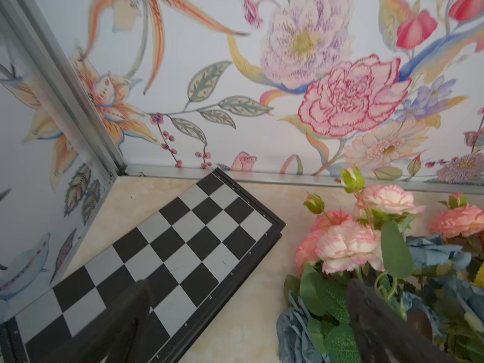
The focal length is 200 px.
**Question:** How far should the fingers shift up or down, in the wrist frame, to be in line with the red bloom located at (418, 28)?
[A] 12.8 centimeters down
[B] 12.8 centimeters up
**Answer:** [B] 12.8 centimeters up

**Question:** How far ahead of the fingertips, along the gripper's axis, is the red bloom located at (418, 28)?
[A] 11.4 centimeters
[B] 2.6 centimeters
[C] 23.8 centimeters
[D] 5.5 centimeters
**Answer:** [C] 23.8 centimeters

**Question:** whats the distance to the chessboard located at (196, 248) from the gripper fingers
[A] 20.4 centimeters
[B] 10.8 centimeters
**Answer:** [A] 20.4 centimeters

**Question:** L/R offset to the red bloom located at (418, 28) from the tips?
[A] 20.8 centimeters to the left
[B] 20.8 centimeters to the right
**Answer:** [B] 20.8 centimeters to the right

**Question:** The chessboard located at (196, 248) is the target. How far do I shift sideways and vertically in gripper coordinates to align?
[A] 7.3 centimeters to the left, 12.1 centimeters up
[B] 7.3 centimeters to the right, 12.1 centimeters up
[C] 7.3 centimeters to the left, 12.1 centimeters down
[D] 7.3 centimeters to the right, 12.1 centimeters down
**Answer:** [C] 7.3 centimeters to the left, 12.1 centimeters down

